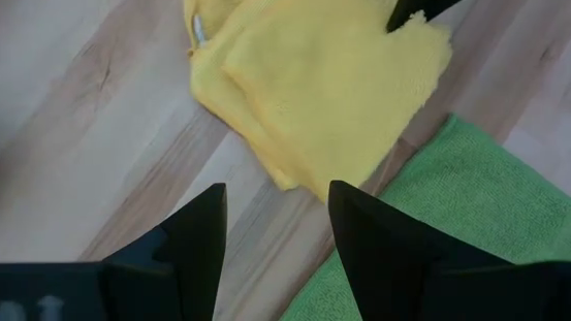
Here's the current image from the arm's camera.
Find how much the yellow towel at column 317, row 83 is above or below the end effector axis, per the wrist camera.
0.5 inches up

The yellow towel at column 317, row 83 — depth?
9.1 inches

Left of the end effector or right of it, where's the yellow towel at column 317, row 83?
right

